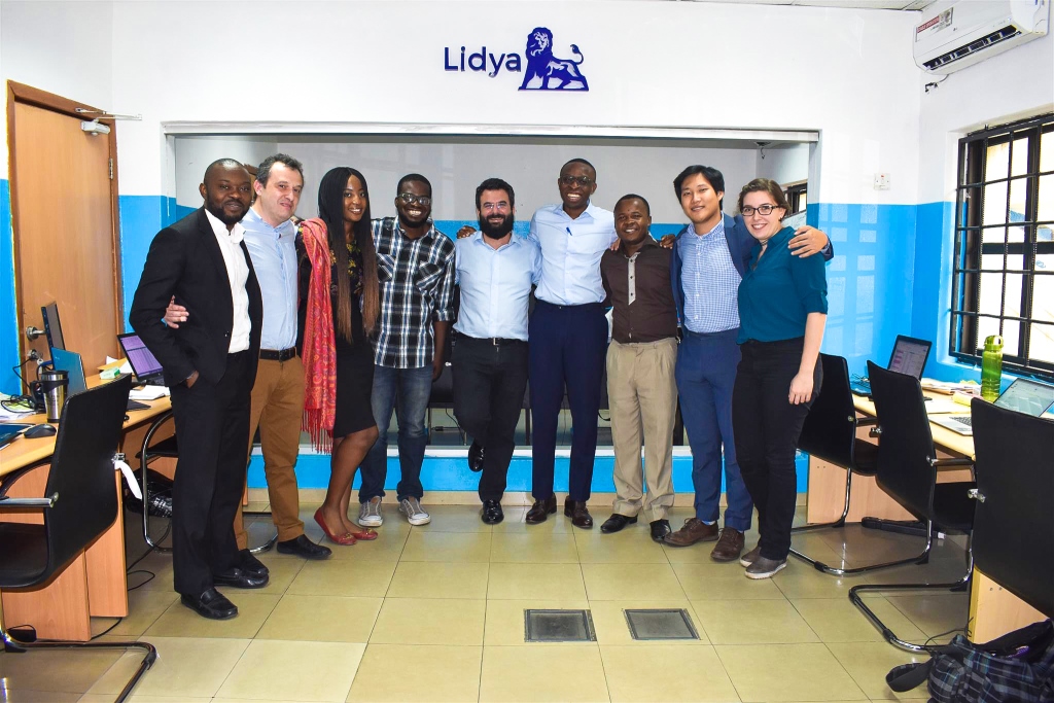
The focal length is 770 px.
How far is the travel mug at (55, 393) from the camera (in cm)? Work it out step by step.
Opposite edges: (54, 369), (54, 422)
Actual size ≈ 20.9 cm
Size in pixels = 422 - 369 = 53 px
Depth = focal length × actual size / size in pixels = 770 × 20.9 / 53 = 303.6 cm
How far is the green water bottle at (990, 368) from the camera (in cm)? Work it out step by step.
Opposite edges: (993, 334), (989, 401)
Actual size ≈ 31.4 cm
Size in pixels = √((993 - 989)² + (401 - 334)²) = 67 px
Depth = focal length × actual size / size in pixels = 770 × 31.4 / 67 = 360.9 cm
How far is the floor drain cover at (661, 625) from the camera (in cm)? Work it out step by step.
Opposite edges: (627, 625), (693, 624)
Actual size ≈ 25.0 cm
Size in pixels = √((693 - 627)² + (625 - 624)²) = 66 px
Depth = focal length × actual size / size in pixels = 770 × 25.0 / 66 = 291.7 cm
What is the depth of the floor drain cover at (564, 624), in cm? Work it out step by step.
Opposite edges: (524, 626), (593, 626)
Actual size ≈ 26.2 cm
Size in pixels = 593 - 524 = 69 px
Depth = focal length × actual size / size in pixels = 770 × 26.2 / 69 = 292.4 cm
